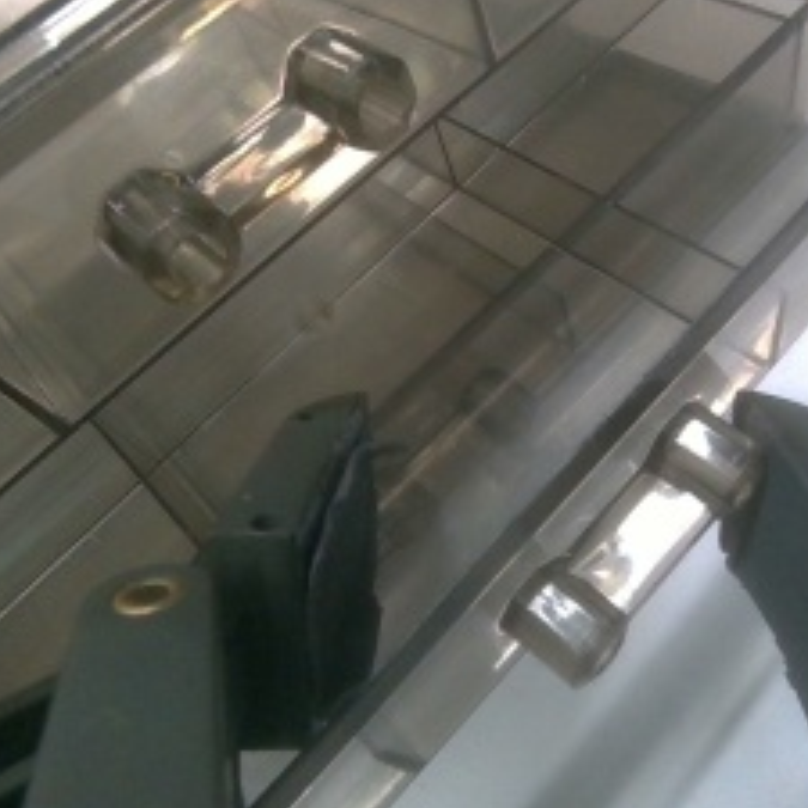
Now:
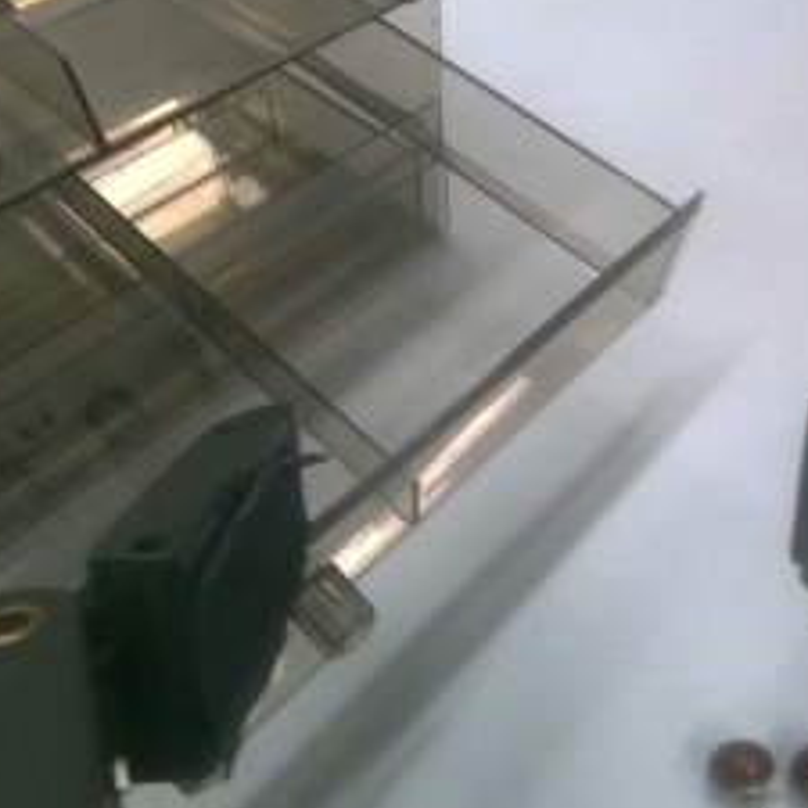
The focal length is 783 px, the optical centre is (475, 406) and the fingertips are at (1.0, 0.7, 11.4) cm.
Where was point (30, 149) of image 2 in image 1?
[437, 70]
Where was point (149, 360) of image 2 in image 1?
[518, 330]
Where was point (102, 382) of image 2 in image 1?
[471, 368]
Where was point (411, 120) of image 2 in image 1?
out of view
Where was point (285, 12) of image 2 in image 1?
out of view
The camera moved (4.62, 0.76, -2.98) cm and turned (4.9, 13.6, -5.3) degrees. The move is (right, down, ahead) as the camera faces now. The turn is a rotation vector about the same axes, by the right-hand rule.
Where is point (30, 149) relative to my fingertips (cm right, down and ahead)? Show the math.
In image 1: (437, 70)
Lens distortion: small
With the camera's turn undone = (437, 70) rotated by (-4.9, -13.6, 5.3) degrees = (278, 126)
Parallax in x = 278 - 30 = 248 px
Pixels from centre = 278 - 475 = -197 px
Depth = (focal length · move right - pixels from centre · move ahead) / parallax = (783 · 4.62 - (-197) · (-2.98)) / 248 = (3617.46 - 587.06) / 248 = 3030.4 / 248 = 12.2 cm
Right of the camera = (x - centre x) · depth / focal length = (30 - 475) · 12.2 / 783 = -6.9 cm
Down from the camera = (y - centre y) · depth / focal length = (149 - 406) · 12.2 / 783 = -4.0 cm
From the fingertips = (right, down, depth) - fingertips = (-6.9, -4.0, 12.2) - (1.0, 0.7, 11.4) = (-7.9, -4.7, 0.8) cm
If I closed now, would that point be between the fingertips? no
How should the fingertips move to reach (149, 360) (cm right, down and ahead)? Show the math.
In image 1: (518, 330)
Lens distortion: small
With the camera's turn undone = (518, 330) rotated by (-4.9, -13.6, 5.3) degrees = (335, 392)
Parallax in x = 335 - 149 = 186 px
Pixels from centre = 335 - 475 = -140 px
Depth = (focal length · move right - pixels from centre · move ahead) / parallax = (783 · 4.62 - (-140) · (-2.98)) / 186 = (3617.46 - 417.2) / 186 = 3200.26 / 186 = 17.2 cm
Right of the camera = (x - centre x) · depth / focal length = (149 - 475) · 17.2 / 783 = -7.2 cm
Down from the camera = (y - centre y) · depth / focal length = (360 - 406) · 17.2 / 783 = -1.0 cm
From the fingertips = (right, down, depth) - fingertips = (-7.2, -1.0, 17.2) - (1.0, 0.7, 11.4) = (-8.2, -1.7, 5.8) cm
If I closed now, would that point be between the fingertips? no
